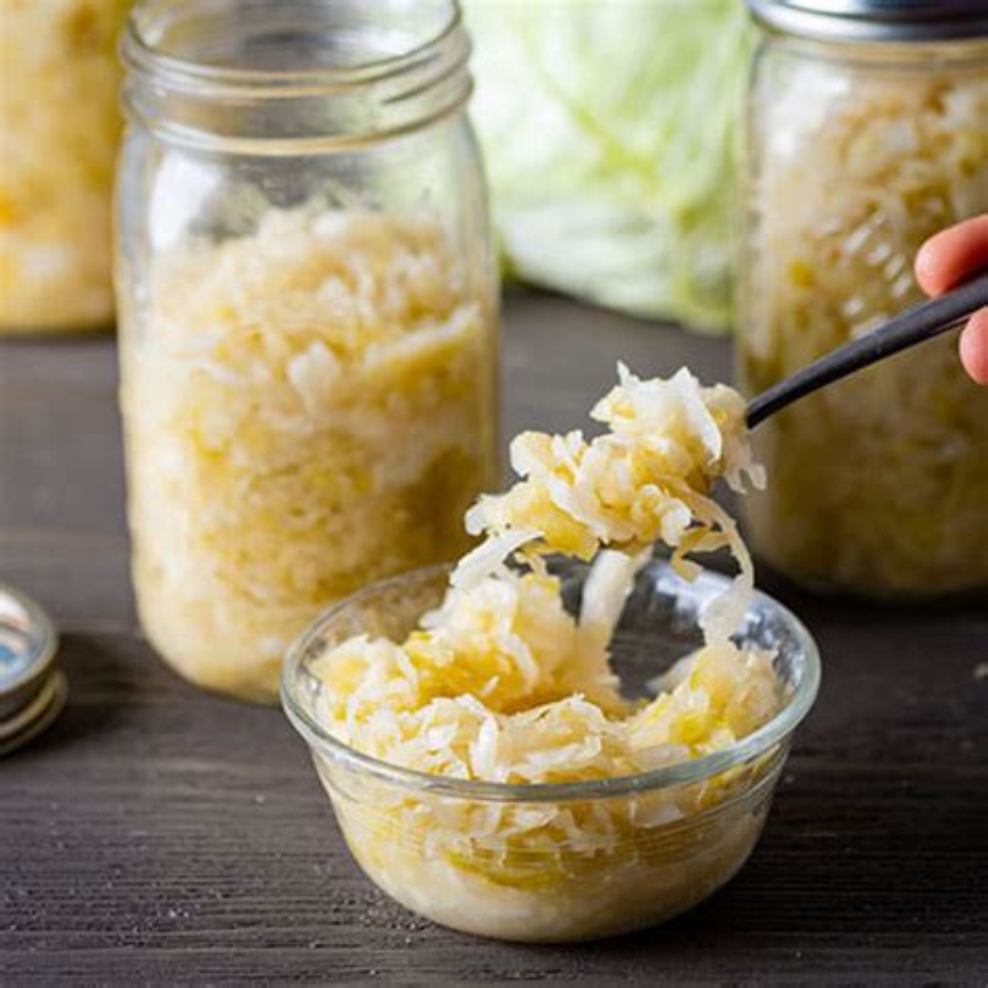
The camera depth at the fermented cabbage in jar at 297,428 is 0.896 meters.
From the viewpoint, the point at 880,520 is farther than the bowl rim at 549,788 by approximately 0.180 meters.
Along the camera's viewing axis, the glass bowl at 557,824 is 0.791 meters out.
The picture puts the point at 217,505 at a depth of 0.910 meters.
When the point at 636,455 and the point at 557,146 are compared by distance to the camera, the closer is the point at 636,455.
